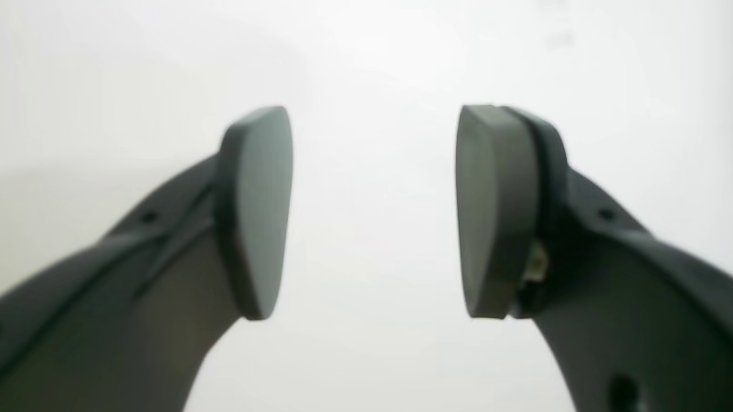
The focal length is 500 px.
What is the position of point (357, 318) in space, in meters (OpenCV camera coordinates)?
(-0.004, 0.052, 0.238)

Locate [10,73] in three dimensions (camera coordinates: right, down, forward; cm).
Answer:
(-15.2, -5.7, 21.3)

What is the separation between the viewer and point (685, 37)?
18.7 centimetres

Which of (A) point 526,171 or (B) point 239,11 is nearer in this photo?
(A) point 526,171

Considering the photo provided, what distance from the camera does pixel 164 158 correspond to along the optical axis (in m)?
0.220

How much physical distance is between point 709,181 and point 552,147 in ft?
0.538

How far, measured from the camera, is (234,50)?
0.203 metres

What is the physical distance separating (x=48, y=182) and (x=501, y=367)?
0.224m

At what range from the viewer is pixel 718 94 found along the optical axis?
19.2 cm

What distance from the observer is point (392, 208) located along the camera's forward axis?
219 millimetres

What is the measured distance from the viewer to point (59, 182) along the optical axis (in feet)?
0.745

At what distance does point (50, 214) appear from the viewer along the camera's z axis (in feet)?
0.762

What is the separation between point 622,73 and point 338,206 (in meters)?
0.131

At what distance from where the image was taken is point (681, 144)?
20.0 cm

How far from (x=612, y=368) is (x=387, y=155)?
0.146 metres

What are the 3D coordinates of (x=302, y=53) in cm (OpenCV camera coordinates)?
(-2.6, -6.3, 20.1)

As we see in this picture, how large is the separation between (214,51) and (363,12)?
2.51 inches

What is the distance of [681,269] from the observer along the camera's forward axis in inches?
2.58

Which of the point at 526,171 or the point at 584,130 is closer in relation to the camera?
the point at 526,171

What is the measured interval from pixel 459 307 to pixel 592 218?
0.519 feet

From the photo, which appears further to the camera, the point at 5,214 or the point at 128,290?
the point at 5,214
